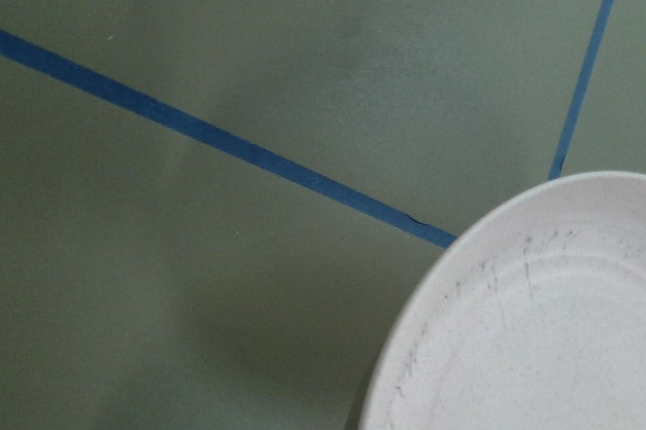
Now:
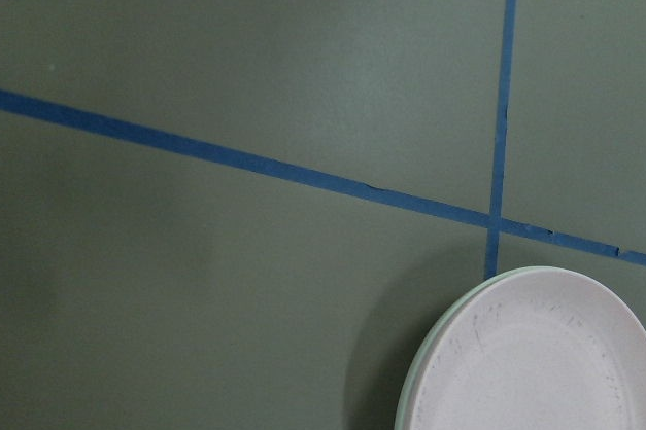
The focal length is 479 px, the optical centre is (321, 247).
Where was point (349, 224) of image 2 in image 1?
[384, 254]
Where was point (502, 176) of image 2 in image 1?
hidden
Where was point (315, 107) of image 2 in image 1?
[375, 125]
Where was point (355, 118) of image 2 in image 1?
[413, 144]
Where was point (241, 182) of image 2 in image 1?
[284, 193]
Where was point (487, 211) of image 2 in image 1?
hidden
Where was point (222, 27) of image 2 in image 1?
[296, 20]
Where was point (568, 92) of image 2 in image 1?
[628, 151]
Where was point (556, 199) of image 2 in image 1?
hidden
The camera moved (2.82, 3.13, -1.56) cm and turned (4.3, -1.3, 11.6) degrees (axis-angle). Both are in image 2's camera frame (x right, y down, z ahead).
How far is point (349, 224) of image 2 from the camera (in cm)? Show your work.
In image 1: (384, 254)
Lens distortion: small
With the camera's turn undone = (384, 254) rotated by (-4.3, 1.3, -11.6) degrees = (399, 276)
Parallax in y = 276 − 224 = 52 px
Pixels from centre = 276 − 247 = 29 px
Depth = (focal length × move down − pixels from centre × move ahead) ÷ parallax = (479 × 3.13 − 29 × (-1.56)) ÷ 52 = (1499.27 − (-45.24)) ÷ 52 = 1544.51 ÷ 52 = 29.7 cm
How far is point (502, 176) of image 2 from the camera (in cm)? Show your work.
In image 1: hidden, so can't triangulate
Depth ≈ 34.1 cm
